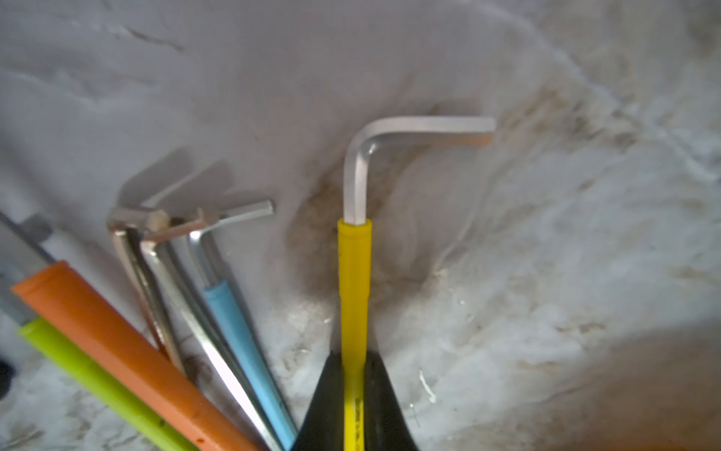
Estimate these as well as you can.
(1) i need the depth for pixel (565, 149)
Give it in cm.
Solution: 6.7
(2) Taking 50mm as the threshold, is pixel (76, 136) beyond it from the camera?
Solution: Yes
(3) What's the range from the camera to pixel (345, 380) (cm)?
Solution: 9.0
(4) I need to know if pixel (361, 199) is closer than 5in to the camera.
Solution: Yes
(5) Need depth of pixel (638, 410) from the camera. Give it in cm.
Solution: 10.1
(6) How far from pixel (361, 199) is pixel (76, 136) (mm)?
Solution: 81
